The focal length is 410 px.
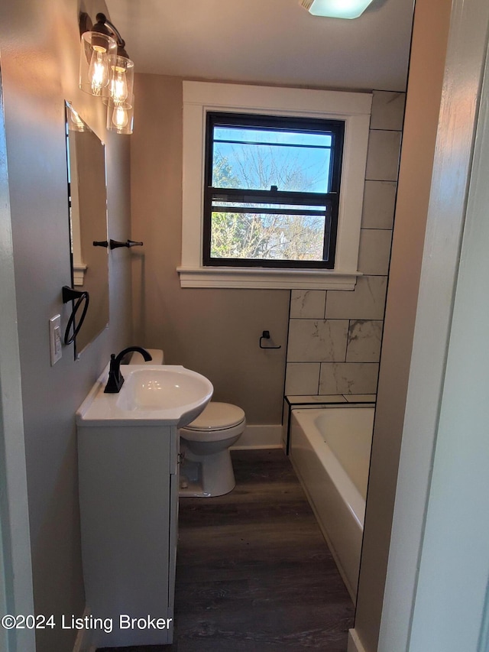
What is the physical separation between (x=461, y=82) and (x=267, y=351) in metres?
2.36

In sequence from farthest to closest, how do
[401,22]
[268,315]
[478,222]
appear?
[268,315]
[401,22]
[478,222]

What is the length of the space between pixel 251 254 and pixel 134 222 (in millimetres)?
770

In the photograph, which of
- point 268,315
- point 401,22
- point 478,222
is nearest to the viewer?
point 478,222

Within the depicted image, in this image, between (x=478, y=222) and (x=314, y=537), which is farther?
(x=314, y=537)

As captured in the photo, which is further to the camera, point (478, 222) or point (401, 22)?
point (401, 22)

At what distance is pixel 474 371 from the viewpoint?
488mm

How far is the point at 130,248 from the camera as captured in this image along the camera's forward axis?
8.22 ft

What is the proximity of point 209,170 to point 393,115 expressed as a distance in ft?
3.99

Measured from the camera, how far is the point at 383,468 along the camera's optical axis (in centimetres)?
117

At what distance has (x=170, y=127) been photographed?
8.08 feet

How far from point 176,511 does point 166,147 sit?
203cm

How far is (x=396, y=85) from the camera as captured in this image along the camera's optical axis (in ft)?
8.11

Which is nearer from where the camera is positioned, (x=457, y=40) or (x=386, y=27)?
(x=457, y=40)

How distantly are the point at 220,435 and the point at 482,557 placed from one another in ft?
5.93

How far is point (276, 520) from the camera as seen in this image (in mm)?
2148

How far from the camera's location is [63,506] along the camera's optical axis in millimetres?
1175

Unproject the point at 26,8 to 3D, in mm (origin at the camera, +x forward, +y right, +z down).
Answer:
(864, -462, -673)

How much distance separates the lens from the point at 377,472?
1211 mm

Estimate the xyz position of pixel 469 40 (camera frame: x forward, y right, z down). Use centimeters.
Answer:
(49, 27, -34)

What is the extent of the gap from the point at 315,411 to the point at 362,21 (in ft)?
6.92

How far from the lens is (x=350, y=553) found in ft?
5.64

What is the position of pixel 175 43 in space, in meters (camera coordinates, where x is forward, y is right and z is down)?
(2.02, -0.34, -1.40)
